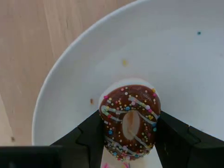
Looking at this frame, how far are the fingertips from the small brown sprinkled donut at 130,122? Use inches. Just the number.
0.9
